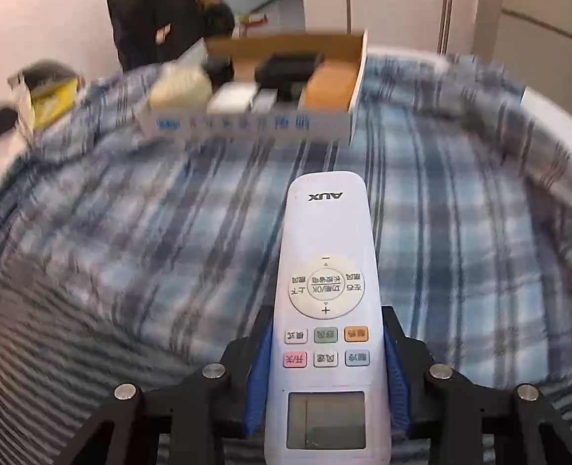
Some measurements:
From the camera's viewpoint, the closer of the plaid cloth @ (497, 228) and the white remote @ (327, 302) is the white remote.
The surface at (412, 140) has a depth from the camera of 10.0 inches.
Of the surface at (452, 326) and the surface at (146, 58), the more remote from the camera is the surface at (146, 58).
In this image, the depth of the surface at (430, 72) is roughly 11.3 inches.
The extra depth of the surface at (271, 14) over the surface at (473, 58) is 100.3 inches.
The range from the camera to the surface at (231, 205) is 9.4 inches.
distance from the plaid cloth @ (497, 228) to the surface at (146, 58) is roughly 65.3 inches
